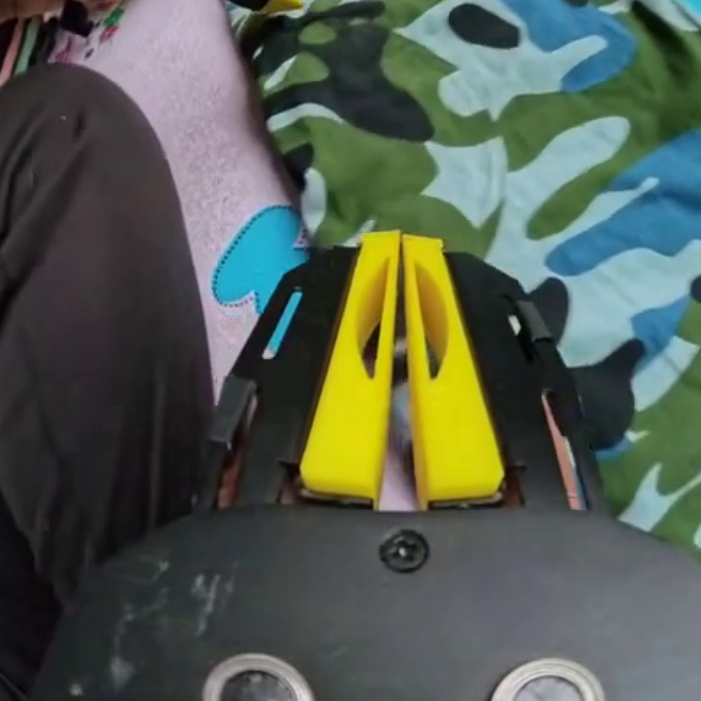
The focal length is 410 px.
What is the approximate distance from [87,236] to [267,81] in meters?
0.172

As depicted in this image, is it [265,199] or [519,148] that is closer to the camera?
[519,148]

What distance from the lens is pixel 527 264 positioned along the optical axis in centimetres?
20.8

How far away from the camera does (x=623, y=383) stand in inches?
7.52

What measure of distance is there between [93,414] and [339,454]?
143mm

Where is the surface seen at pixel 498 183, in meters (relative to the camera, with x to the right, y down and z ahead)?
(0.088, -0.095, 0.213)

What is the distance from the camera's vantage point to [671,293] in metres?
0.187

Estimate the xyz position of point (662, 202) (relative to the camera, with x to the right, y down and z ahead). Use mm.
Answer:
(191, -79, 189)

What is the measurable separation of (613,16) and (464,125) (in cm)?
16.0

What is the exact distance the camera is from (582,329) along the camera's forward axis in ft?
0.649

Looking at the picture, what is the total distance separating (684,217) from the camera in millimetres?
186

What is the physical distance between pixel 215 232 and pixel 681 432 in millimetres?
331

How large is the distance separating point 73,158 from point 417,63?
22.4cm

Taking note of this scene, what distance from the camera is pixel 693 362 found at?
0.599 ft

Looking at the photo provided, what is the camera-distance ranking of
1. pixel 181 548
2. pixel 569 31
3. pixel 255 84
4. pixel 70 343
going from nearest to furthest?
pixel 181 548
pixel 70 343
pixel 569 31
pixel 255 84

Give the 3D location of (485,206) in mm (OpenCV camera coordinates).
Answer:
(78, -80, 214)

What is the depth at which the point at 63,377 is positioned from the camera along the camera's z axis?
0.495ft

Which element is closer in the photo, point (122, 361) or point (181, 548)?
point (181, 548)

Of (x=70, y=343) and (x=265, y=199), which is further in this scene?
(x=265, y=199)

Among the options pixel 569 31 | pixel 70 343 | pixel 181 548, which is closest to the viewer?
pixel 181 548

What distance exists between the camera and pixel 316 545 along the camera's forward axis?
54 millimetres

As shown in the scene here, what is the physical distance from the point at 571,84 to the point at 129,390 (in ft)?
1.032

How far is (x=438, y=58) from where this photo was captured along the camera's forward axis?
0.225 metres
